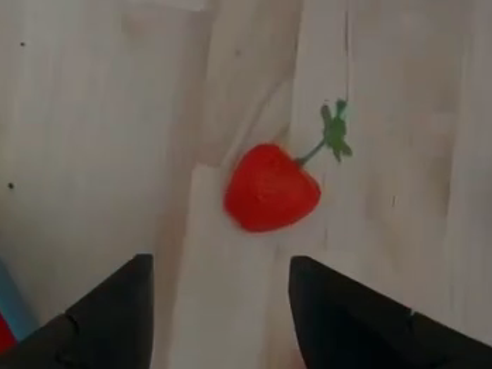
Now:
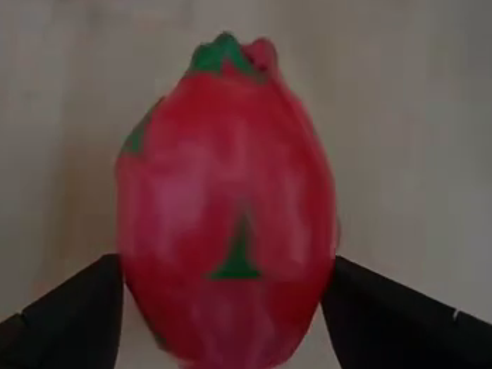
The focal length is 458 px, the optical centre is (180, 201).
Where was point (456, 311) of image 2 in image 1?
on the gripper
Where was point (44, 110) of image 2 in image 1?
[261, 296]
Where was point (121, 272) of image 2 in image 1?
on the gripper
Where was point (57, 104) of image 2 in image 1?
[267, 292]
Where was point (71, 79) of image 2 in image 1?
[274, 278]
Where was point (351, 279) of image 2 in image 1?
on the gripper
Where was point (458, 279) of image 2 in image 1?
out of view
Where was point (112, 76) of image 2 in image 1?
hidden
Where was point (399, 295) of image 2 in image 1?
on the gripper
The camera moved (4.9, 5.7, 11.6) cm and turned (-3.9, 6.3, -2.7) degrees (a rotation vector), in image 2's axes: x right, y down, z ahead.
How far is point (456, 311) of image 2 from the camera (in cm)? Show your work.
In image 1: it moves with the camera, so can't triangulate
Estimated depth ≈ 7.5 cm
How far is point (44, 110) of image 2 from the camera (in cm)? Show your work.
In image 1: (261, 296)
Lens distortion: small
Corrected for the turn = (261, 296) rotated by (3.9, -6.3, 2.7) degrees = (206, 265)
Shift in x = 206 - 44 = 162 px
Pixels from centre = 206 - 180 = 26 px
Depth = (focal length · move right - pixels from centre · move ahead) / shift = (458 · 4.9 - 26 · 11.6) / 162 = (2244.2 - 301.6) / 162 = 1942.6 / 162 = 12.0 cm
